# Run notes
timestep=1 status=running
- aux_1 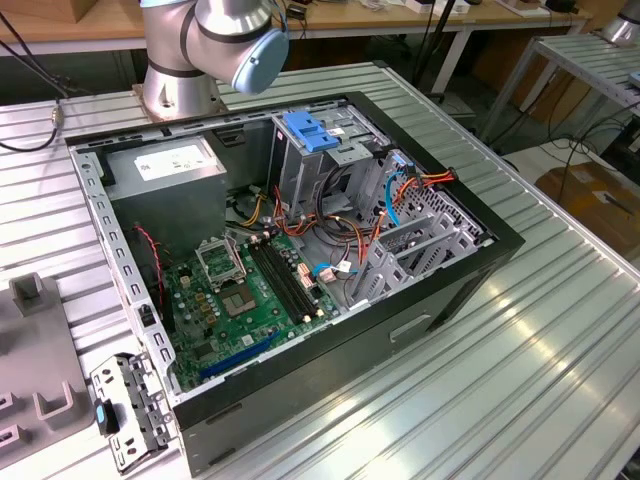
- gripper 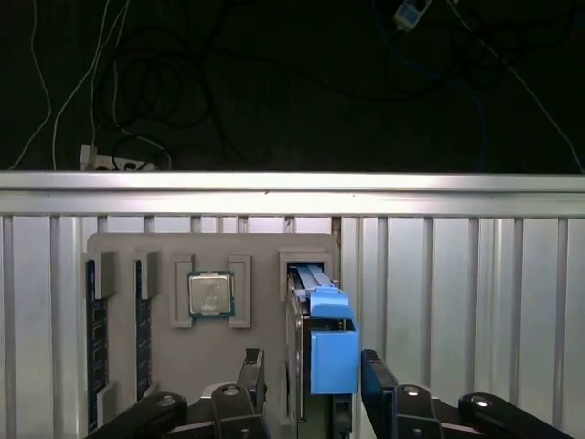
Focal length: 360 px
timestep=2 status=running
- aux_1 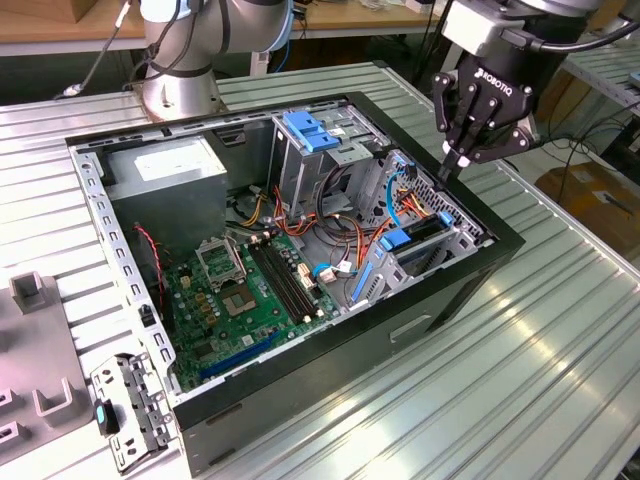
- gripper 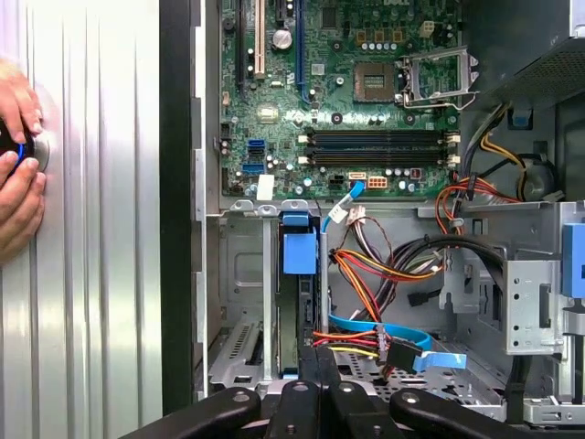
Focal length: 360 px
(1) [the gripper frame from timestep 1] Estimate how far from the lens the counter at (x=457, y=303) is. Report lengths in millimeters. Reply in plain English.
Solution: It's about 313 millimetres away.
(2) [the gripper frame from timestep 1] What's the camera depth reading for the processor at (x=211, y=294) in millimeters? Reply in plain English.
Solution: Close to 288 millimetres.
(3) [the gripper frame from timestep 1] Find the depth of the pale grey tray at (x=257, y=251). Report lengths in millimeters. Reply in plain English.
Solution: That's 299 millimetres.
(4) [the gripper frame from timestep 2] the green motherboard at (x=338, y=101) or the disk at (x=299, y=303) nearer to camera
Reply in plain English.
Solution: The disk is nearer the lens.
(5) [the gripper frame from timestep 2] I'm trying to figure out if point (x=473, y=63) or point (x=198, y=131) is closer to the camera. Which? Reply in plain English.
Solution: The nearer one is point (x=198, y=131).
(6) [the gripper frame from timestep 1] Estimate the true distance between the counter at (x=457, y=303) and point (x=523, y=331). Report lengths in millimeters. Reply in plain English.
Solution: Estimated: 65 millimetres.
